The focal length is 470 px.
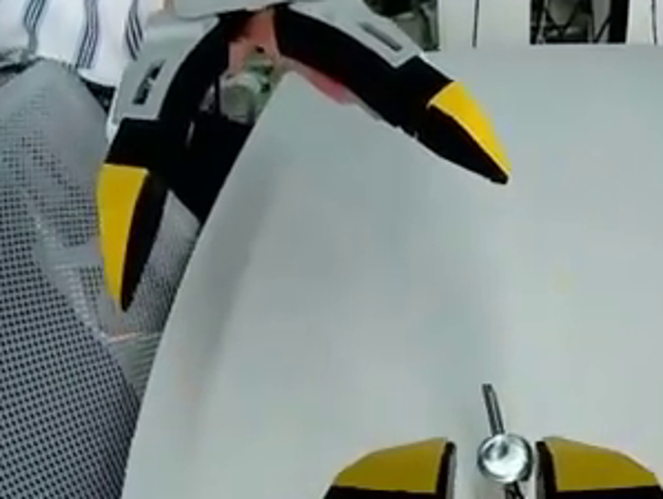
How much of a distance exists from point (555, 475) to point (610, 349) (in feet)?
0.379

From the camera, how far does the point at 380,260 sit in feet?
0.819

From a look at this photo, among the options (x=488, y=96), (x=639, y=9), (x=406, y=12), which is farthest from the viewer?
(x=406, y=12)

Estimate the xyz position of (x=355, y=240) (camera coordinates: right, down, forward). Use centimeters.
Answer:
(1.4, -0.5, 26.7)

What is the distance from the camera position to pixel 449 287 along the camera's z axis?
0.735 ft

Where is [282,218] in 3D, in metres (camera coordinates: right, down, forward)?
(-0.031, -0.019, 0.300)

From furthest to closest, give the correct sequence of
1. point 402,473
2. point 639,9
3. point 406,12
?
point 406,12
point 639,9
point 402,473

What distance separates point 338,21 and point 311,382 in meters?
0.163

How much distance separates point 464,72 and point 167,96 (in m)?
0.338

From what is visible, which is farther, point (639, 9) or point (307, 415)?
point (639, 9)

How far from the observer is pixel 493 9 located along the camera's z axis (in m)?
1.664

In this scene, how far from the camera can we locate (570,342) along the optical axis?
18.2cm

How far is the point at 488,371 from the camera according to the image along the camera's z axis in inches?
7.24

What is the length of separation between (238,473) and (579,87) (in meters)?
0.394

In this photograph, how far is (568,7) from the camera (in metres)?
2.008

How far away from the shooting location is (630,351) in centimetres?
16.9

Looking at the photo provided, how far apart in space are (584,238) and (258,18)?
0.691 ft

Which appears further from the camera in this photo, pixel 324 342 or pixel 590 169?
pixel 590 169

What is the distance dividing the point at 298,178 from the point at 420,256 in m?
0.124

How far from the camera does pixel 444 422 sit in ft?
0.566

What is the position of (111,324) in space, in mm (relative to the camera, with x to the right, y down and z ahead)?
(-129, 42, 250)

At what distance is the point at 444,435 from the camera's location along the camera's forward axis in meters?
0.168

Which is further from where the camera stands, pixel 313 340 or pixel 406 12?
pixel 406 12
